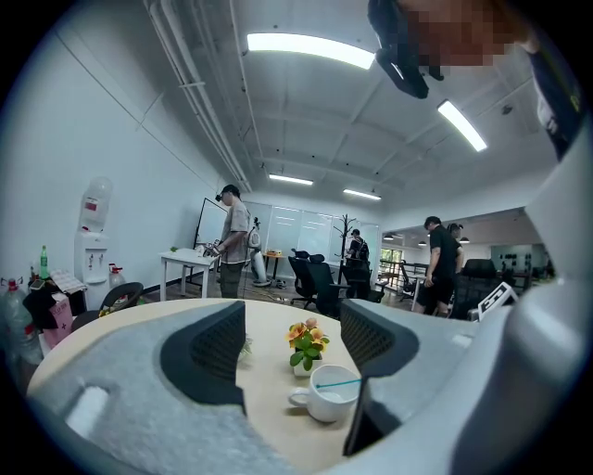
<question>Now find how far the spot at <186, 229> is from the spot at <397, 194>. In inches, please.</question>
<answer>The distance is about 256.6 in.</answer>
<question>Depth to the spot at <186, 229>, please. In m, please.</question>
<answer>Estimated at 2.320 m.</answer>
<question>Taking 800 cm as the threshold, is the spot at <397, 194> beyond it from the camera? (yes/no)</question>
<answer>no</answer>
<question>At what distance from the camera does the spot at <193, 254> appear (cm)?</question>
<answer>Its depth is about 154.7 cm.</answer>
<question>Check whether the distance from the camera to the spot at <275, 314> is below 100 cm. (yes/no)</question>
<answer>yes</answer>
